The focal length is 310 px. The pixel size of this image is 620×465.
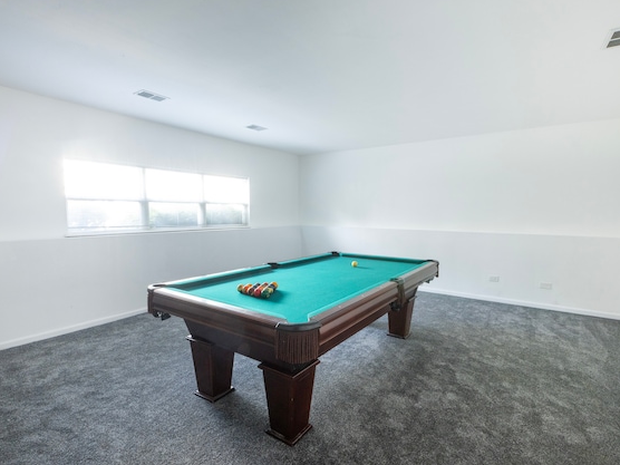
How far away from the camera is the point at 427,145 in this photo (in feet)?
16.1

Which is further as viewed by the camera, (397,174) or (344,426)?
(397,174)

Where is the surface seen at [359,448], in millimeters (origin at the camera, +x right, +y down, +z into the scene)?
(273, 1178, 1650)

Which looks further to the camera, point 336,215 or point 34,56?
point 336,215

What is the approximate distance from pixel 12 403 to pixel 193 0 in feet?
9.20

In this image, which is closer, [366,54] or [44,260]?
[366,54]

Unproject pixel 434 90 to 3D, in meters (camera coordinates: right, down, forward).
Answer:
(1.19, -1.35, 2.90)

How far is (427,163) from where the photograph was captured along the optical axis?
491 centimetres

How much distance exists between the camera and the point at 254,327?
1.51 meters

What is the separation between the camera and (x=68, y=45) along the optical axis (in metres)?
2.15

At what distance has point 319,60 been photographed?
2.32 m

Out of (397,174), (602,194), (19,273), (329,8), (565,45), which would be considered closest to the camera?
(329,8)

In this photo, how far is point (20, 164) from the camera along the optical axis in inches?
119

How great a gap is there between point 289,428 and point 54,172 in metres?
3.45

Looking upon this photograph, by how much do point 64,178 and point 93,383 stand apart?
2202 millimetres

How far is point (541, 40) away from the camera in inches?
78.7

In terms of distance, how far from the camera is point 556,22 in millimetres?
1803

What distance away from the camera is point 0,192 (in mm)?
2928

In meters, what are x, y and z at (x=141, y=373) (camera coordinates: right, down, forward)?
(-1.35, 1.13, 2.46)

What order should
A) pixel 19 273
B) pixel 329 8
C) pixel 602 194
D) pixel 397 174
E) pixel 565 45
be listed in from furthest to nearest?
pixel 397 174
pixel 602 194
pixel 19 273
pixel 565 45
pixel 329 8

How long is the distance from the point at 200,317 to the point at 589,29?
2922mm

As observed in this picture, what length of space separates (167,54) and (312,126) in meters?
2.17

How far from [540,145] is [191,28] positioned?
4378mm
